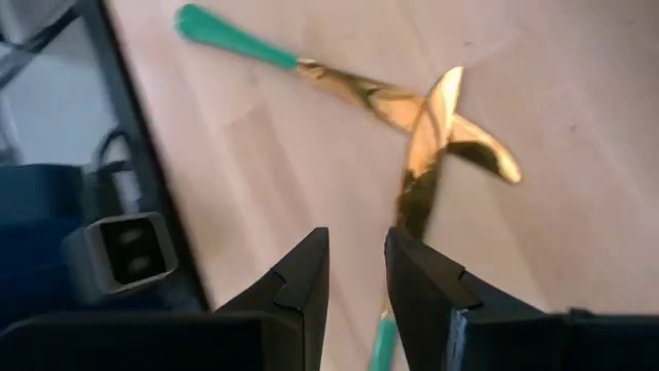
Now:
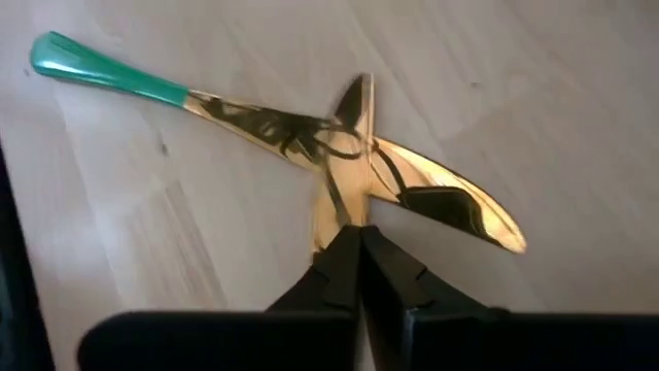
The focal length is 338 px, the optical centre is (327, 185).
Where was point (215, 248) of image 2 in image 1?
[291, 151]
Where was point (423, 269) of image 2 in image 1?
on the gripper
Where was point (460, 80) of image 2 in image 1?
[459, 41]
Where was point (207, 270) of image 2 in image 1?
[285, 164]
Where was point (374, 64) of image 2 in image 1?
[403, 28]
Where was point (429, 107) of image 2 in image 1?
[437, 59]
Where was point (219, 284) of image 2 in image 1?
[294, 173]
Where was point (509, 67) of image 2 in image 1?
[492, 33]
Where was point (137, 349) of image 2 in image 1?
on the gripper
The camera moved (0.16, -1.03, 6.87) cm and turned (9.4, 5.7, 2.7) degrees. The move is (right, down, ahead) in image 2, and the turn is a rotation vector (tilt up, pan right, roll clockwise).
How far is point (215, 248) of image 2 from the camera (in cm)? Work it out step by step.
Match in image 1: (291, 151)
Lens distortion: small
With the camera's turn undone = (291, 151) rotated by (-9.4, -5.7, -2.7) degrees = (256, 209)
Shift in x = 256 - 215 = 41 px
Pixels from centre = 256 - 327 = -71 px
Depth = (focal length * move right - pixels from centre * move ahead) / shift = (338 * 0.16 - (-71) * 6.87) / 41 = (54.08 - (-487.77)) / 41 = 541.85 / 41 = 13.2 cm
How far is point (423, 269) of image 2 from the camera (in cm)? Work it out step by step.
Match in image 1: it moves with the camera, so can't triangulate
Estimated depth ~ 7.2 cm
